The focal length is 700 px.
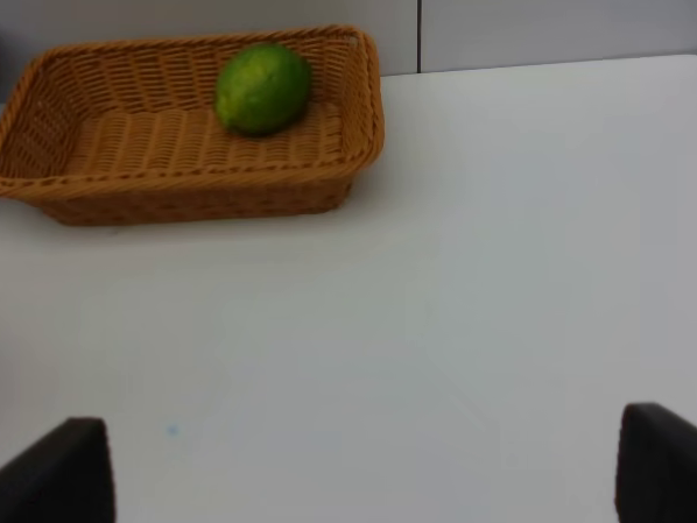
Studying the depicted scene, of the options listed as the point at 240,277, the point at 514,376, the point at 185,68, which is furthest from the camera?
the point at 185,68

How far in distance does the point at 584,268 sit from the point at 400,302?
0.433ft

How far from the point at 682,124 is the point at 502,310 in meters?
0.272

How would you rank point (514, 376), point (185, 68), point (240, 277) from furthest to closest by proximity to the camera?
point (185, 68) > point (240, 277) > point (514, 376)

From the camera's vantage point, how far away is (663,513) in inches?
4.07

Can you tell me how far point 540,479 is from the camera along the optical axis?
0.387m

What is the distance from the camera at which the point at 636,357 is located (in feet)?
1.450

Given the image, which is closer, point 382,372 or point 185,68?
point 382,372

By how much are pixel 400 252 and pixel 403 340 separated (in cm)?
8.4

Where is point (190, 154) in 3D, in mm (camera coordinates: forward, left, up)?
(609, 137, 93)

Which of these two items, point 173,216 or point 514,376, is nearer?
point 514,376

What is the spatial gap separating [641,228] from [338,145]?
9.87 inches

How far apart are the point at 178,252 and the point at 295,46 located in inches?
9.00

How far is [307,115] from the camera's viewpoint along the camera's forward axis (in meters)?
0.640

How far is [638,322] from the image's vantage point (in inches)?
18.15

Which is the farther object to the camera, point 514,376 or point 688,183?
point 688,183

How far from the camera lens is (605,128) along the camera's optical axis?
613mm

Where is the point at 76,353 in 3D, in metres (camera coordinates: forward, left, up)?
(0.469, 0.182, -0.061)

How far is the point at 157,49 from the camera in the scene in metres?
0.643

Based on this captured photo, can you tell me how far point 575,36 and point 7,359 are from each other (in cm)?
56.4

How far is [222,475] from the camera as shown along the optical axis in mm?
398

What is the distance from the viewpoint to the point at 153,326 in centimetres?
48.1

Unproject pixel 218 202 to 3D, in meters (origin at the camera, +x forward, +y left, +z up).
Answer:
(0.531, 0.098, 0.045)
